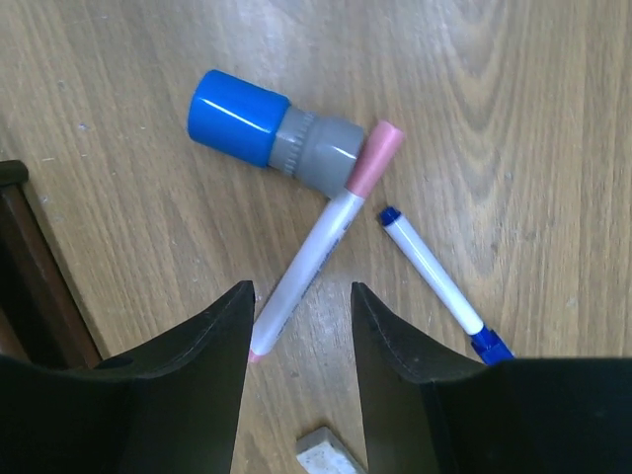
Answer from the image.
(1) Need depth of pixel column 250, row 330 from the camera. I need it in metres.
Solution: 0.134m.
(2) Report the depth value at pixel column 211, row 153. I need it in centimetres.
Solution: 16.3cm.
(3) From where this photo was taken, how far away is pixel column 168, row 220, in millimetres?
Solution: 172mm.
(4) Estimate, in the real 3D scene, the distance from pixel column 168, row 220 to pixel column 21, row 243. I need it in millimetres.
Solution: 66mm.
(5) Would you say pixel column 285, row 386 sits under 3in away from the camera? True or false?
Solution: False.
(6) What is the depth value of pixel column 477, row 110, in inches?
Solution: 6.2in.
